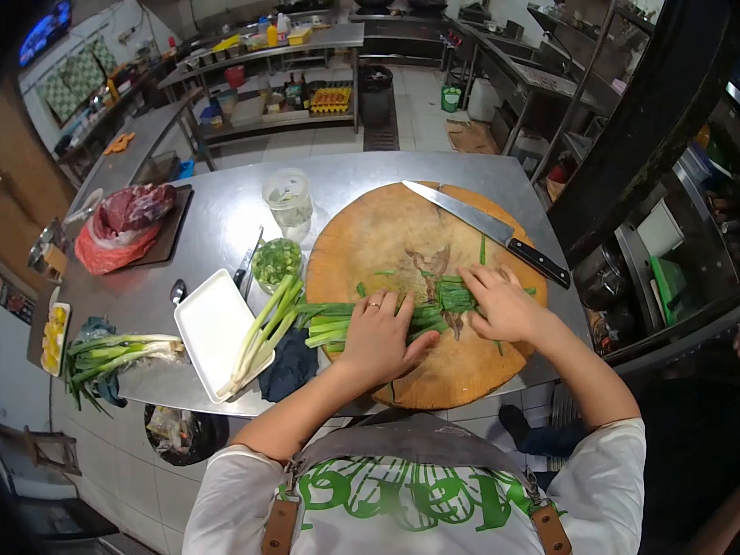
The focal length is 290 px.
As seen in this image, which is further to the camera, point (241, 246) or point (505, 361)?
point (241, 246)

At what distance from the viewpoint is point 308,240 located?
548 mm

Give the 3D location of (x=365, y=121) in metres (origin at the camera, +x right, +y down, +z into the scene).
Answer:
(-0.050, -1.148, 1.881)

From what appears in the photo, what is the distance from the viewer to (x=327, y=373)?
12.31 inches

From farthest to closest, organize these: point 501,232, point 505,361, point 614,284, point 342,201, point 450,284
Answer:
point 614,284 → point 342,201 → point 501,232 → point 450,284 → point 505,361

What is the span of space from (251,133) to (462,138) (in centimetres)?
152.7

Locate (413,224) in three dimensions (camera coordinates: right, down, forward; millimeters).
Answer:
(72, -89, 471)

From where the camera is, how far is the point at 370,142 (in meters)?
1.870

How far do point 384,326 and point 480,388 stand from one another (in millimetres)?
161

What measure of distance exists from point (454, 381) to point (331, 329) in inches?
7.04

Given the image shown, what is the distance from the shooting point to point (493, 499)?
0.166 metres

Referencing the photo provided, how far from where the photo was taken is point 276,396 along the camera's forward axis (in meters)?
0.400

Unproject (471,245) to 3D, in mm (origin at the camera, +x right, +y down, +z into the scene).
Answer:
(167, -53, 448)

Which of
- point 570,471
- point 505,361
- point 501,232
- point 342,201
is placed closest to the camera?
point 570,471

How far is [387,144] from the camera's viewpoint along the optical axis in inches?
73.86

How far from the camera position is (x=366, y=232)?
465 mm

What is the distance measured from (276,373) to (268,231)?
297mm

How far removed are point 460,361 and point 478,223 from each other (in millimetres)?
241

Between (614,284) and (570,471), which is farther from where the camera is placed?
(614,284)

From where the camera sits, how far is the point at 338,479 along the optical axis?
19.0 cm

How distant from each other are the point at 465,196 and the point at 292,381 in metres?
0.440

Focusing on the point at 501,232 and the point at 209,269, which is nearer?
the point at 501,232

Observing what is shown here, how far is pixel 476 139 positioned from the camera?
1.841 m
